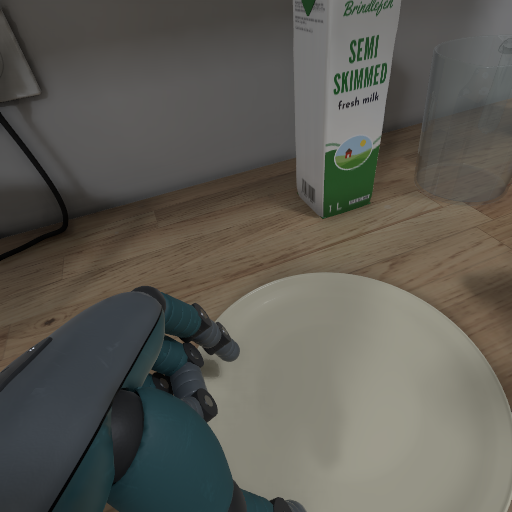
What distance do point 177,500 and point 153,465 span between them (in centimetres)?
1.3

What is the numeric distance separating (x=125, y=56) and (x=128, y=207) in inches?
6.94

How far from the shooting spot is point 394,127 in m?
0.551

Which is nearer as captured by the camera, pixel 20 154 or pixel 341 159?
pixel 341 159

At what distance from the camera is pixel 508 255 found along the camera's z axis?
31.5 cm

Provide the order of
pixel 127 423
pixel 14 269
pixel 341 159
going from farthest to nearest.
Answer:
pixel 14 269, pixel 341 159, pixel 127 423

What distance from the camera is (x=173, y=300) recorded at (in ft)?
0.495

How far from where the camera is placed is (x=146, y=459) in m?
0.083

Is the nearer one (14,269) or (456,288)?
(456,288)

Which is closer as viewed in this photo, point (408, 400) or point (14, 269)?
point (408, 400)

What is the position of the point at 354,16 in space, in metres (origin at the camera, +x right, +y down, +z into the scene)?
(0.078, -0.189, 0.264)

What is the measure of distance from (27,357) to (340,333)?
8.50 inches

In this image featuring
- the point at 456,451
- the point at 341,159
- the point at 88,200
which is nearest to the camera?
the point at 456,451

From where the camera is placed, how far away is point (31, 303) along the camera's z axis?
330 mm

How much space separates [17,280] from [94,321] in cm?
32.6

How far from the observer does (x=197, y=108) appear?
0.421 metres

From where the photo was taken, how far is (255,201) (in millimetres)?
429

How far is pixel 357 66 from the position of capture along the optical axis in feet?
0.949

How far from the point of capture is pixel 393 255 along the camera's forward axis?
330 mm

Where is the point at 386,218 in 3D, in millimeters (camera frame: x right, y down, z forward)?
(146, -42, 375)

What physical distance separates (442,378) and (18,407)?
237mm

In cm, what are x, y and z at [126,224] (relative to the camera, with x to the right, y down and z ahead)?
(-16.1, -3.9, 41.9)

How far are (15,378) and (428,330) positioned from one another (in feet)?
0.822
